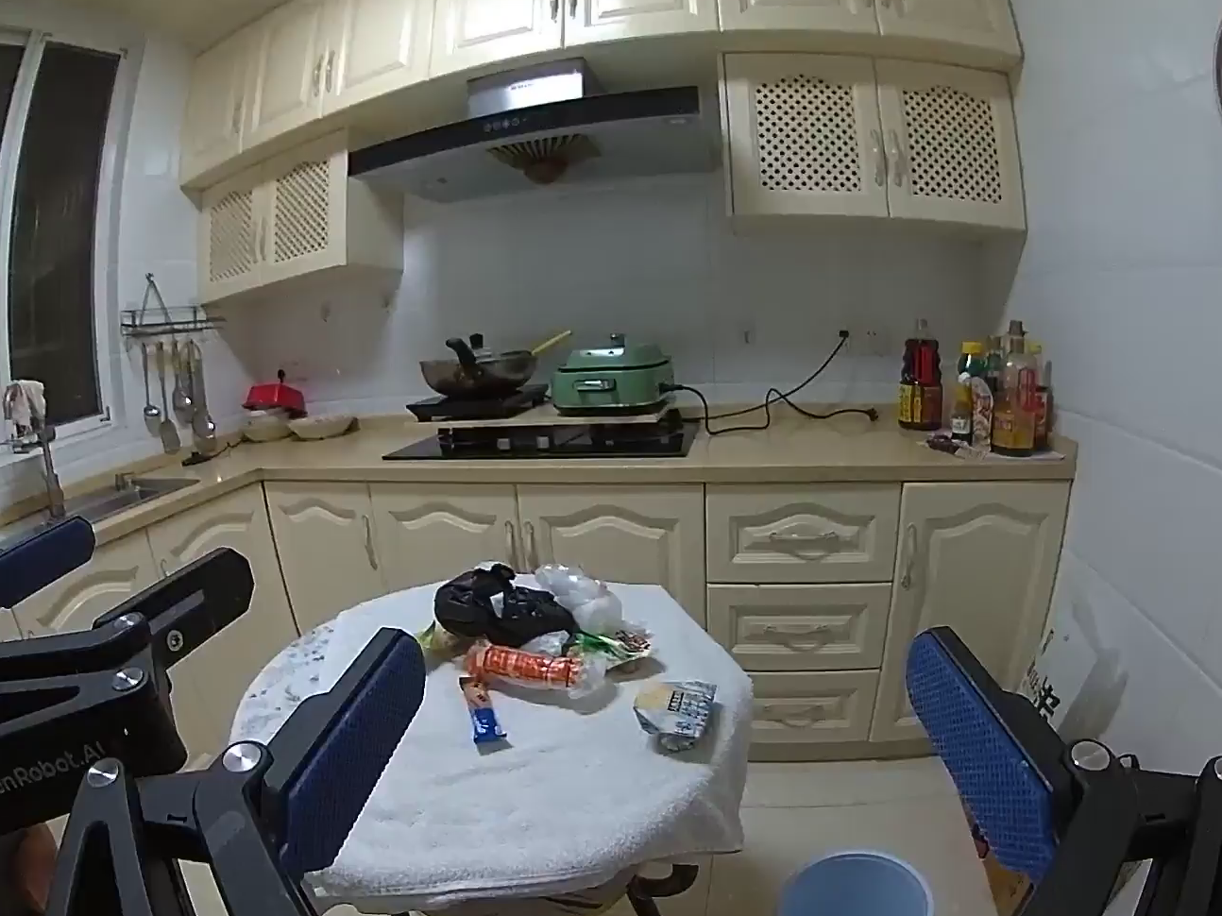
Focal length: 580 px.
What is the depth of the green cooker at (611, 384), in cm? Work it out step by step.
True size ≈ 15.3 cm
Edge pixels: (609, 341), (613, 412)
Size in pixels = √((613 - 609)² + (412 - 341)²) = 71 px
Distance = focal length × true size / size in pixels = 580 × 15.3 / 71 = 125.0 cm
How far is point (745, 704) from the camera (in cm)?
51.5
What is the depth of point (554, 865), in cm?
31.8
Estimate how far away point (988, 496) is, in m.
1.01
